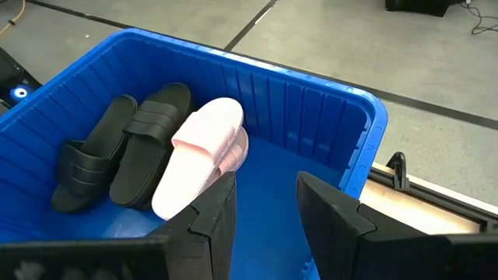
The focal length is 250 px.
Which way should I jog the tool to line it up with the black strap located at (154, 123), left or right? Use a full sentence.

From the hand's current position, the black strap located at (154, 123) is to the left.

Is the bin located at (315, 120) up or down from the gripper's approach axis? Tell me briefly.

Go down.

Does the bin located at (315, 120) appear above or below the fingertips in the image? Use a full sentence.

In the image, the bin located at (315, 120) is above the fingertips.

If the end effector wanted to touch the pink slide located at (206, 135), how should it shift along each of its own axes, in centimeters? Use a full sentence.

Go 8.4 centimetres to the left, 10.0 centimetres down and 32.9 centimetres forward.

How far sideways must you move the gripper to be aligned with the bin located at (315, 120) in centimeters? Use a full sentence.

The left-right offset of the bin located at (315, 120) with respect to the end effector is 10.7 centimetres to the right.

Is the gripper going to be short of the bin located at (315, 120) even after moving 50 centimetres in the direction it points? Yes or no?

no

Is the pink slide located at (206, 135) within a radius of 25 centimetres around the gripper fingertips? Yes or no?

no

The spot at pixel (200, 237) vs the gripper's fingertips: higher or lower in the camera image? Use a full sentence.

In the camera image, the spot at pixel (200, 237) appears lower than the gripper's fingertips.

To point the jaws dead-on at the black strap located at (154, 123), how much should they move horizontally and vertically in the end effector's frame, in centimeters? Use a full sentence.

Move the gripper 18.5 centimetres to the left and 8.6 centimetres down.

